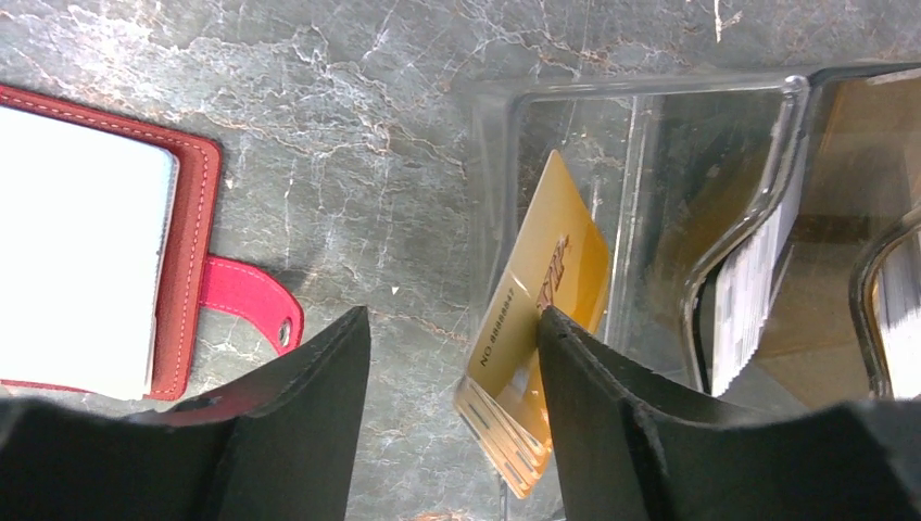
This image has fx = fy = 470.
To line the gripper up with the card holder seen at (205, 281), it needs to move 91 millimetres to the left.
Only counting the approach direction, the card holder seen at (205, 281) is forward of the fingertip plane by 21 millimetres.
